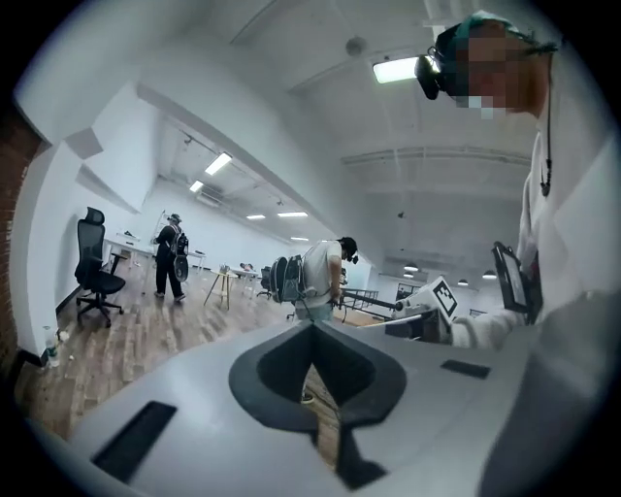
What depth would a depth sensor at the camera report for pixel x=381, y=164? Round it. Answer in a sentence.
The depth is 2.5 metres.

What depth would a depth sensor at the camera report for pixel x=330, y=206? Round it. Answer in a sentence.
The depth is 2.5 metres.

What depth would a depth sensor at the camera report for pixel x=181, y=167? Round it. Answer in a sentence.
The depth is 3.5 metres.

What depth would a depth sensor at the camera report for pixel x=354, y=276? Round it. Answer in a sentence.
The depth is 4.9 metres.

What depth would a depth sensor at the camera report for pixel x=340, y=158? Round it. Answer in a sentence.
The depth is 2.5 metres.

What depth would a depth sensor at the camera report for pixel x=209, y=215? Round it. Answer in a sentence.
The depth is 5.1 metres.

